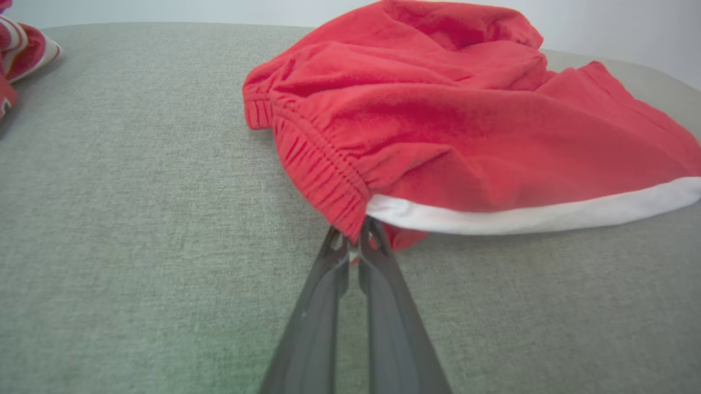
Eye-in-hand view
From where this photo was taken, how far away is pixel (212, 330) in cm? Return JSON.
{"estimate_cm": 10.3}
Which object lies further away from the lens, pixel (607, 202) or pixel (218, 236)? Return JSON.
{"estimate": "pixel (607, 202)"}
am i right that pixel (564, 245) is further from camera than pixel (152, 241)
Return JSON.
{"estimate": true}
Need depth of pixel (213, 273) from the camera. Answer in cm. Return JSON.
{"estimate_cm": 11.5}
distance camera pixel (582, 283)
Answer in cm. Return JSON.
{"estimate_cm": 13.5}
Next, the distance between pixel (152, 241) and pixel (213, 273). Answer in cm. Return JSON.
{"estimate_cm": 3.4}
